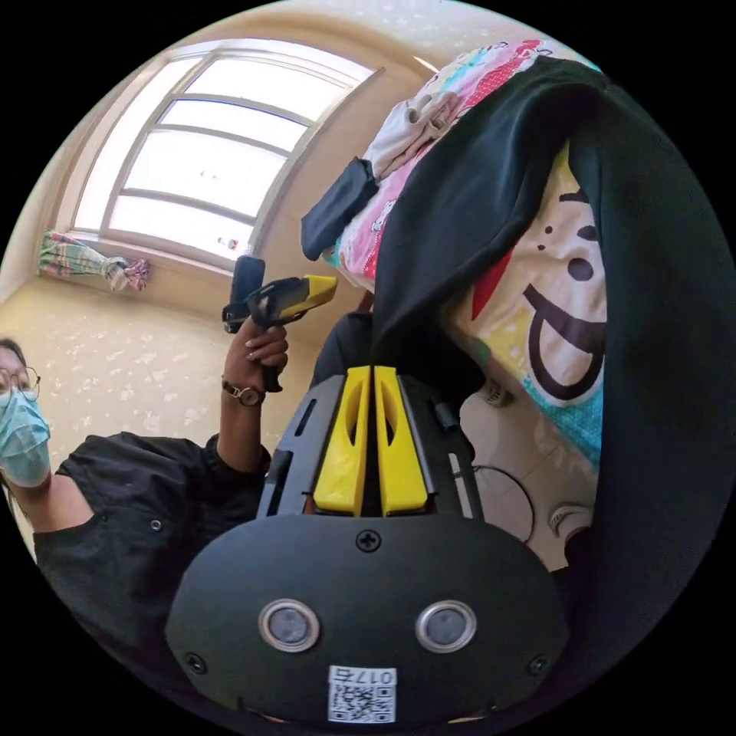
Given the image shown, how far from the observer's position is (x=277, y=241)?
3.718 ft

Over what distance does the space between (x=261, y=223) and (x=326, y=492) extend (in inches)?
61.26

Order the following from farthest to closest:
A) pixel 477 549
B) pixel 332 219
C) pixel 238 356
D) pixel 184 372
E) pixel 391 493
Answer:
pixel 184 372 > pixel 332 219 > pixel 238 356 > pixel 391 493 > pixel 477 549

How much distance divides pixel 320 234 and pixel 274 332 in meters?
0.51

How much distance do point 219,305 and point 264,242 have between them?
1.685 feet

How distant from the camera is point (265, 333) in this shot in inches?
9.88

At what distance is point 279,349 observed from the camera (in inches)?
10.38

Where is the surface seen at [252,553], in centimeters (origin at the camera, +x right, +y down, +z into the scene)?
(-3.0, 4.5, 3.8)

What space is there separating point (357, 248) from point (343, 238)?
14.0 cm

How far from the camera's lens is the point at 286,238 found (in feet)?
3.74

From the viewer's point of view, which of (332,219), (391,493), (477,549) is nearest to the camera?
(477,549)

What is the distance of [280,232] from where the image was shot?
1.11 metres

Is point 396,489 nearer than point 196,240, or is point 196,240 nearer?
point 396,489

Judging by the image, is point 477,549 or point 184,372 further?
point 184,372

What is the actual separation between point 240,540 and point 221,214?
1765mm

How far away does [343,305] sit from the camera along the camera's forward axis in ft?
5.08

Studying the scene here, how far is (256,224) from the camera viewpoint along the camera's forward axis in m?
1.10

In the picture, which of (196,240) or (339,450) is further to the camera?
(196,240)

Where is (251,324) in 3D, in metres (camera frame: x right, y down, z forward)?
(-0.149, -0.063, 0.242)

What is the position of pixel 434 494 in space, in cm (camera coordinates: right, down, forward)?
(2.0, 3.8, 6.1)

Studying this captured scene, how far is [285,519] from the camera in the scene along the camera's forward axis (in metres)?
0.05

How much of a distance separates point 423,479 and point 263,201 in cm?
171.1

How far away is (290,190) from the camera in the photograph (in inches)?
38.18
